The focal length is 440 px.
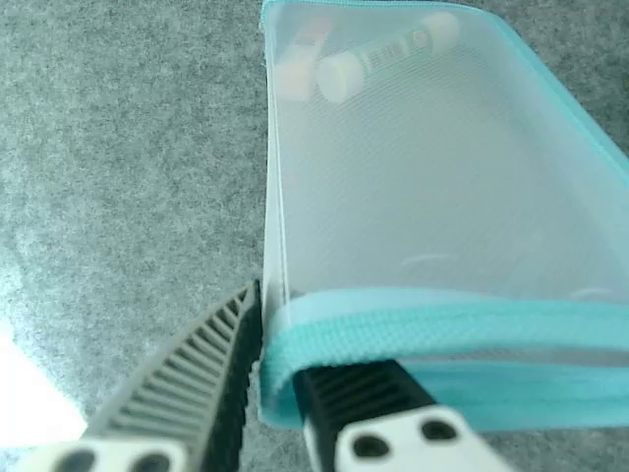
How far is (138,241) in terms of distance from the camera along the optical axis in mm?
223

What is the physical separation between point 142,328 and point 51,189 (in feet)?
0.27

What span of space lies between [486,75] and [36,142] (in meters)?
0.23

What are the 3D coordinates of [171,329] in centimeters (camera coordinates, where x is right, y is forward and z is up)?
(-7.1, 22.1, -4.5)

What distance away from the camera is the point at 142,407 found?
8.5 centimetres

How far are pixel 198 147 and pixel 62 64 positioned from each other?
8.1cm

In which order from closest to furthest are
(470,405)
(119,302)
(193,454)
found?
(193,454) → (470,405) → (119,302)

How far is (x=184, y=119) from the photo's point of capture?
224 mm

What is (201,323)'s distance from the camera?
0.11 metres

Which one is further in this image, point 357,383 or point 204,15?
point 204,15

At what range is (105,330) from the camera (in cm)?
22.1

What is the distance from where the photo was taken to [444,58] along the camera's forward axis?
21.8 cm

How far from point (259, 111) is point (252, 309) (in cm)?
13.4

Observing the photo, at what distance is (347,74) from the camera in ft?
0.69

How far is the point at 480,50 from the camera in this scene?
221mm

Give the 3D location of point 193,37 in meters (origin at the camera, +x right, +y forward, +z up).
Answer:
(-0.061, 0.225, 0.101)

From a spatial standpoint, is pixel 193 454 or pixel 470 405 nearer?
pixel 193 454
